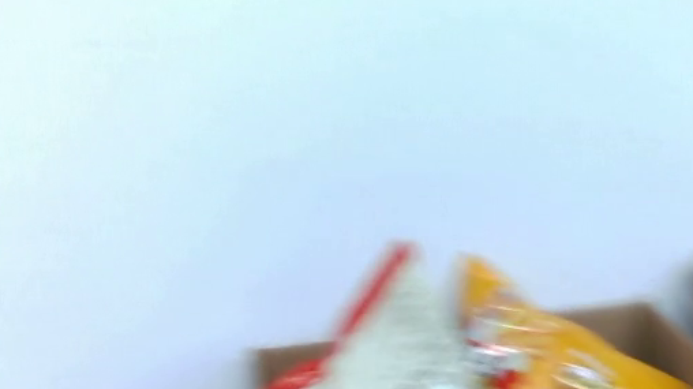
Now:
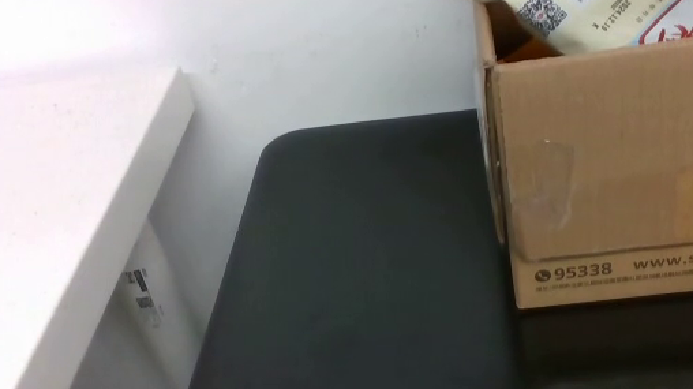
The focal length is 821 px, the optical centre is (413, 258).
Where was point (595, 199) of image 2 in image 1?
out of view
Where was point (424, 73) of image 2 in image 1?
out of view
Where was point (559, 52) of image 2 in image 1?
out of view
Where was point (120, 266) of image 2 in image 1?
out of view
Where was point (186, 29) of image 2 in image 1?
out of view
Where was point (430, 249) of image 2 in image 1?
out of view
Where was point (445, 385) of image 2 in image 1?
out of view
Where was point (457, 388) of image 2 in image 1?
out of view
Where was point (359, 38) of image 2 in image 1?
out of view
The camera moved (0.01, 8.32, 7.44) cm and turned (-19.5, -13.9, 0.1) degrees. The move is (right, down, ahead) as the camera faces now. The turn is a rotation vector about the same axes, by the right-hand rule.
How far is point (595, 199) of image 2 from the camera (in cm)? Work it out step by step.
Same point in image 1: out of view, so can't triangulate
Estimated depth ≈ 39.8 cm
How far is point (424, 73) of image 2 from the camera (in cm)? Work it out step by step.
Same point in image 1: out of view, so can't triangulate
Estimated depth ≈ 64.1 cm
